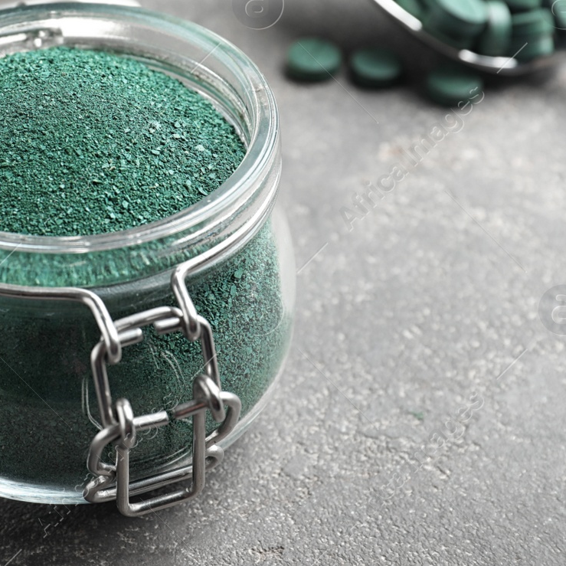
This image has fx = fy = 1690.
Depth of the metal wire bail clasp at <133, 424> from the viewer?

Roughly 23.4 cm from the viewpoint.

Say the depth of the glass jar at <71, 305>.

23.9 cm from the camera.

